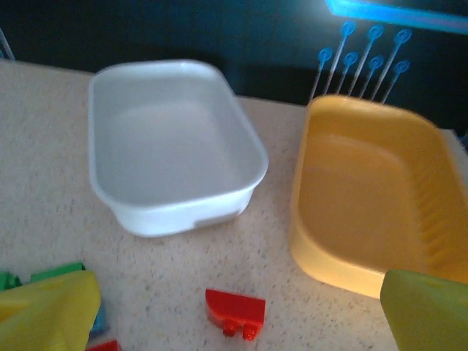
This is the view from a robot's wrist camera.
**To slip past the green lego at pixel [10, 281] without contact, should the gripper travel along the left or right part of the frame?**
Right

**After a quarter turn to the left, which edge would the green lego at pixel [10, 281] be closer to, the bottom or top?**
Bottom

